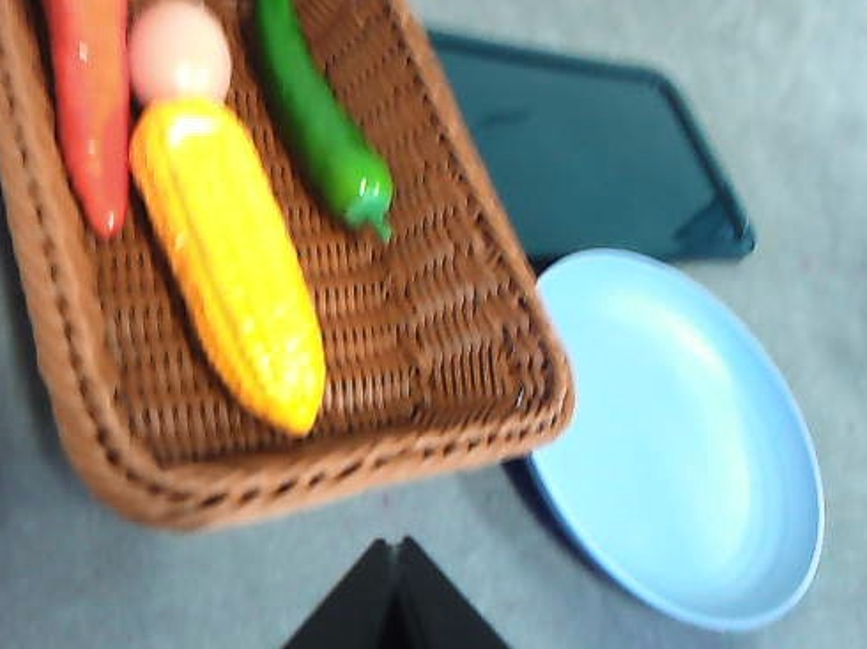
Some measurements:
Is the corn's width bigger than 7 cm?
1: No
2: Yes
-> 1
Distance of the brown wicker basket from the lens?
1: 63.9 cm
2: 35.3 cm
-> 2
What's the biggest dimension of the corn?
1: 42.5 cm
2: 13.5 cm
3: 24.0 cm
4: 7.6 cm
-> 2
